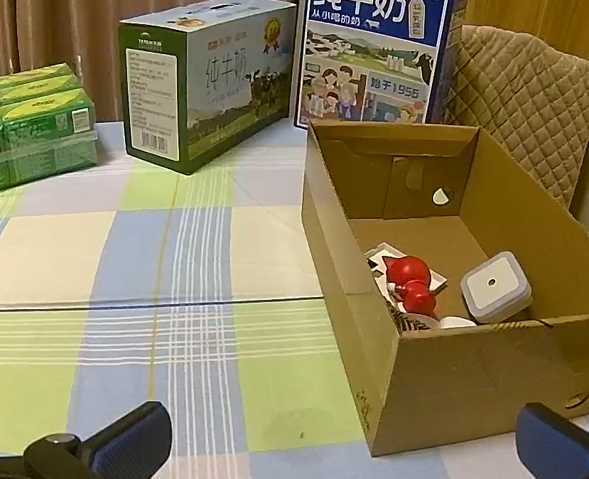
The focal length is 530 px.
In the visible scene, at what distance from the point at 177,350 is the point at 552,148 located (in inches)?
31.66

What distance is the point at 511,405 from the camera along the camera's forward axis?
1.204 ft

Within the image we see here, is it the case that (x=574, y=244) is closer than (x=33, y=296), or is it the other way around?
(x=574, y=244)

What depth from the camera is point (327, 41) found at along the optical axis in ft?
2.528

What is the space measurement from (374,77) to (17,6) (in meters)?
1.213

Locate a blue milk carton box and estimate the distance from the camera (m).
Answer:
(376,43), 0.731 m

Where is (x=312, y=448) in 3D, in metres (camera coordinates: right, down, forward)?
(0.012, 0.159, 0.384)

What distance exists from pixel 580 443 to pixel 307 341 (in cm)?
39.5

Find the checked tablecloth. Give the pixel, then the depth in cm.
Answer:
[74,281], 52.7 cm

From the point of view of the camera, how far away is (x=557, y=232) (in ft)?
1.501

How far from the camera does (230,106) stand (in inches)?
29.52

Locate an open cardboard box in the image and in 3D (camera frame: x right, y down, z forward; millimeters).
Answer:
[508,374], at (149, 93, 341)

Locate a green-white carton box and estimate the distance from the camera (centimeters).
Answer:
[206, 82], 67.9 centimeters

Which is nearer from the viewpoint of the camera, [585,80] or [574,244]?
[574,244]

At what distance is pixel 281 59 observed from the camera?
82.4 cm

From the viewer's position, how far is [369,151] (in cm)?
59.6

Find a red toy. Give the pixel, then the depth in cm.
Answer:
[406,274], 50.3 cm

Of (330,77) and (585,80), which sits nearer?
(330,77)

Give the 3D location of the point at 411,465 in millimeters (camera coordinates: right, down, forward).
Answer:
(87, 171, 371)

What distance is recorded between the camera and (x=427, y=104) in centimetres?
73.9

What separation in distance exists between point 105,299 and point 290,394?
0.704ft

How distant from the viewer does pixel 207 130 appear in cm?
72.1
